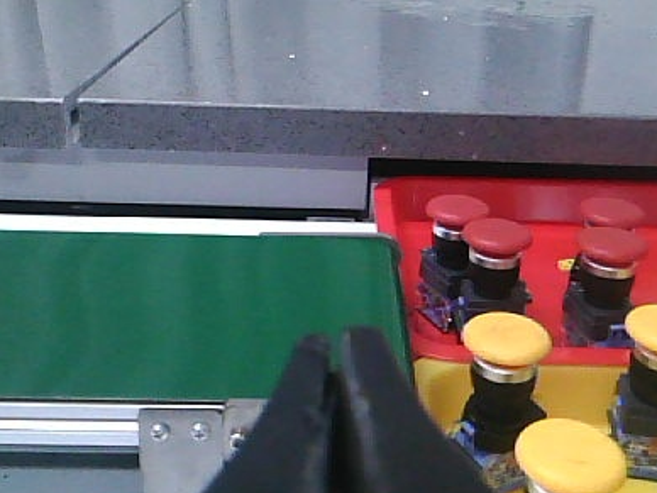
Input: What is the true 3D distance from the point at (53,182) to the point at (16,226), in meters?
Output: The distance is about 0.045 meters.
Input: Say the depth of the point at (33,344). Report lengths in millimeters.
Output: Close to 368 millimeters.
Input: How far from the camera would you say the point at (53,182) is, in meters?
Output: About 0.651 meters from the camera.
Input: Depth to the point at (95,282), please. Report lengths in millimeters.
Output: Maybe 419 millimeters.
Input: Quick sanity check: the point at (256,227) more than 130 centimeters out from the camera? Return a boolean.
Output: false
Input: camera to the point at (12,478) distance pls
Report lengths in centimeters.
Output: I'd estimate 39.6 centimeters.
